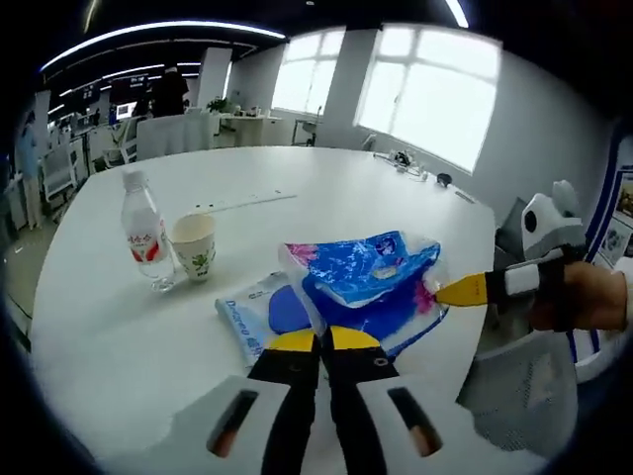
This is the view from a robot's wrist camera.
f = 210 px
Give the depth of the flat pale-blue printed packet at x=244, y=315 relative to the camera.
A) 22.8 centimetres B) 32.8 centimetres C) 15.8 centimetres D) 11.0 centimetres
A
the depth at the round white table at x=327, y=182?
A) 72.9 centimetres B) 324.7 centimetres C) 153.9 centimetres D) 34.5 centimetres
A
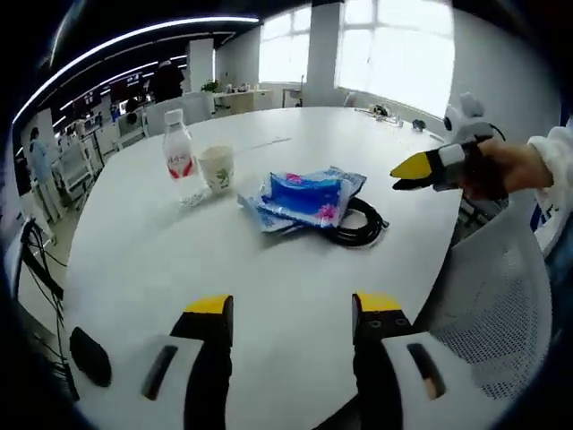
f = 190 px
Give the depth of the paper cup at x=216, y=167 relative to the camera.
A) 17.4 centimetres B) 30.8 centimetres
B
the depth at point x=261, y=258?
A) 6.3 centimetres B) 15.7 centimetres C) 10.0 centimetres D) 24.6 centimetres
D
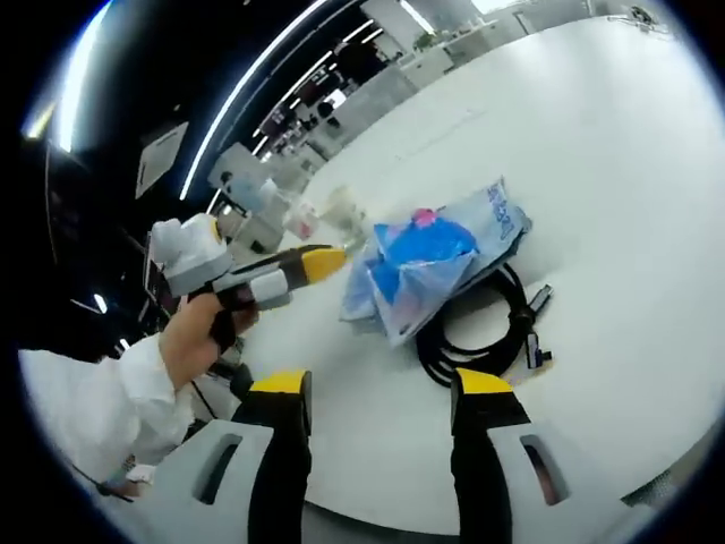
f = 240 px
Give the depth of point x=387, y=341 relative to the camera.
A) 14.9 centimetres B) 23.5 centimetres
B
the depth at point x=536, y=204?
A) 28.2 centimetres B) 59.9 centimetres C) 19.3 centimetres D) 41.1 centimetres
C
